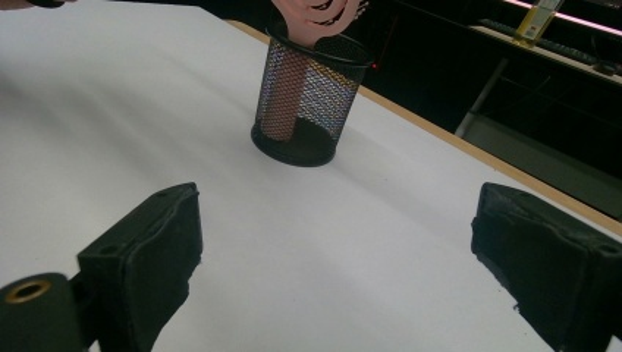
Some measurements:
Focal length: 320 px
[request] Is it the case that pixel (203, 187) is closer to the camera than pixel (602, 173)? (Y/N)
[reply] Y
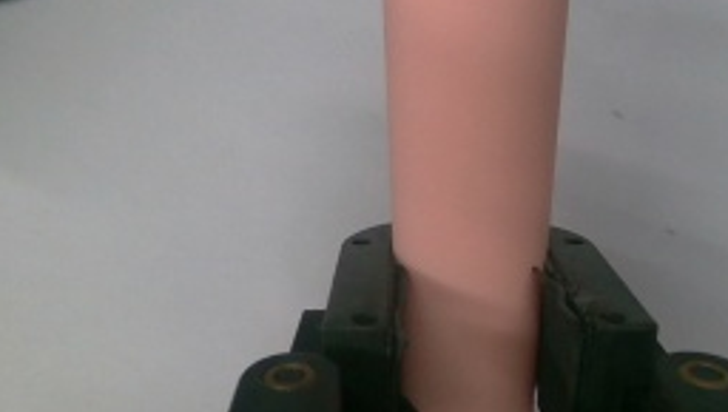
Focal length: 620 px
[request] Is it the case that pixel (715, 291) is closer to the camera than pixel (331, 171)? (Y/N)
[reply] Y
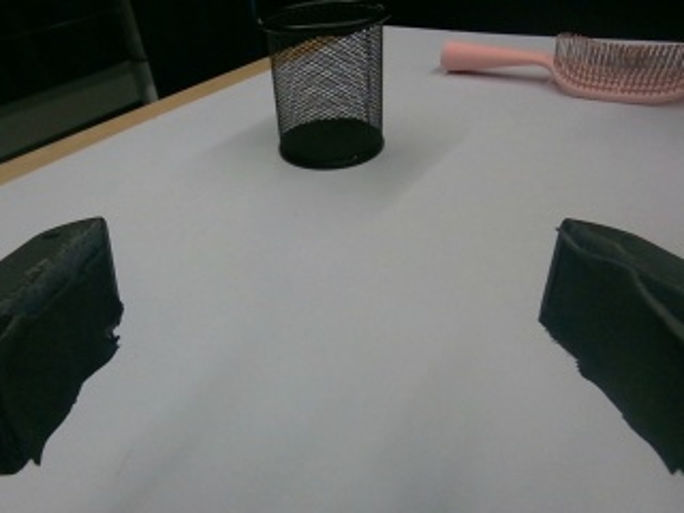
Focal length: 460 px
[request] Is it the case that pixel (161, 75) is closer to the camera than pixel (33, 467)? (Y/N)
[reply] N
